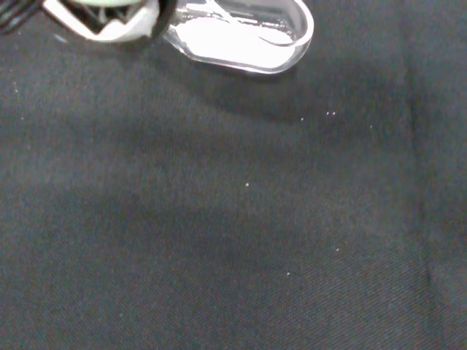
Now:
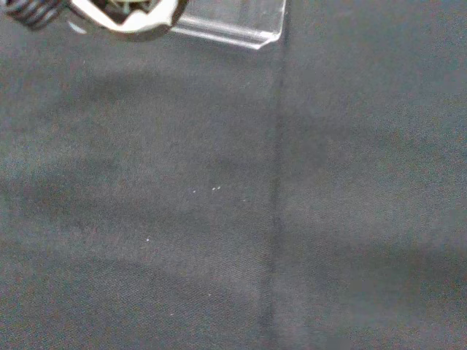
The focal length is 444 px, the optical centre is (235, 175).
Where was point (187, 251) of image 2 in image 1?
[298, 191]
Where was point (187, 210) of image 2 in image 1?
[292, 141]
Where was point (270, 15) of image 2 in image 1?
out of view
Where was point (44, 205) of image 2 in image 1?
[119, 140]
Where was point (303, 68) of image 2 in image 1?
out of view
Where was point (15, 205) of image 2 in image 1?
[87, 141]
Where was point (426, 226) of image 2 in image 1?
out of view
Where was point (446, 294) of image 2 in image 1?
out of view
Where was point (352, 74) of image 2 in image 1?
out of view
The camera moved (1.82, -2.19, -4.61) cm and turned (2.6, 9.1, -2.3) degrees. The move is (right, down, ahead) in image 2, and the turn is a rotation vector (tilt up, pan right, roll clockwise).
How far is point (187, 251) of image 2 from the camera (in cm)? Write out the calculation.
Match in image 1: (298, 191)
Lens distortion: small
Corrected for the turn = (298, 191) rotated by (-2.6, -9.1, 2.3) degrees = (226, 212)
Parallax in x = 226 - 187 = 39 px
Pixels from centre = 226 - 235 = -9 px
Depth = (focal length * move right - pixels from centre * move ahead) / parallax = (444 * 1.82 - (-9) * (-4.61)) / 39 = (808.08 - 41.49) / 39 = 766.59 / 39 = 19.7 cm
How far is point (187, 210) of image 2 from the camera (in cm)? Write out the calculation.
Match in image 1: (292, 141)
Lens distortion: small
Corrected for the turn = (292, 141) rotated by (-2.6, -9.1, 2.3) degrees = (222, 162)
Parallax in y = 162 - 210 = -48 px
Pixels from centre = 162 - 175 = -13 px
Depth = (focal length * move down - pixels from centre * move ahead) / parallax = (444 * (-2.19) - (-13) * (-4.61)) / (-48) = (-972.36 - 59.93) / (-48) = -1032.29 / (-48) = 21.5 cm
